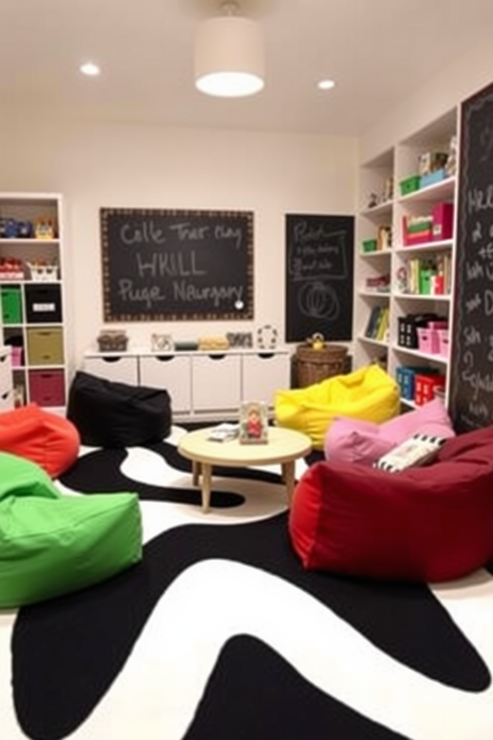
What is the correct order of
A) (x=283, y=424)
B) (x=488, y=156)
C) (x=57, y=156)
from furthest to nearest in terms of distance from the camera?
(x=57, y=156) → (x=283, y=424) → (x=488, y=156)

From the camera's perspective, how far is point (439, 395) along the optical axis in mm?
4074

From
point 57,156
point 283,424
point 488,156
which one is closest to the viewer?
point 488,156

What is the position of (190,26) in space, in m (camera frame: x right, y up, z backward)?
(-0.31, 1.92, -3.16)

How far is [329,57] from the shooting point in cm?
359

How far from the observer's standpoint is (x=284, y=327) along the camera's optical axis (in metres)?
5.50

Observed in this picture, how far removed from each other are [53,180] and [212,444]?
124 inches

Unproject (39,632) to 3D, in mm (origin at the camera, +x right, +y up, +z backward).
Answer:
(-747, -944, -2031)

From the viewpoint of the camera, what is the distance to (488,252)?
3.32 meters

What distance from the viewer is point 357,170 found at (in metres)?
5.42

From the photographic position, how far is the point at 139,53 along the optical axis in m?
3.52

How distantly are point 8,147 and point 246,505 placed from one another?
12.2 ft

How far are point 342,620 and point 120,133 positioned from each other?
14.5ft

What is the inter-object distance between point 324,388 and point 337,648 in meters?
2.63

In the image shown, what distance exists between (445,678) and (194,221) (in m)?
4.29

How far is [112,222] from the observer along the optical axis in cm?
507

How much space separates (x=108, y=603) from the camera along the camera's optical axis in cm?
220

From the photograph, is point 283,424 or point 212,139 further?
point 212,139

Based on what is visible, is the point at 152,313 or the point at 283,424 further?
the point at 152,313

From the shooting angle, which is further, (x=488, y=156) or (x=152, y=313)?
(x=152, y=313)

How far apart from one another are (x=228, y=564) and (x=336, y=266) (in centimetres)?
366

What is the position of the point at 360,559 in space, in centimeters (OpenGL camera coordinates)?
(47, -78, -232)

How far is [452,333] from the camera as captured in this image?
3723mm
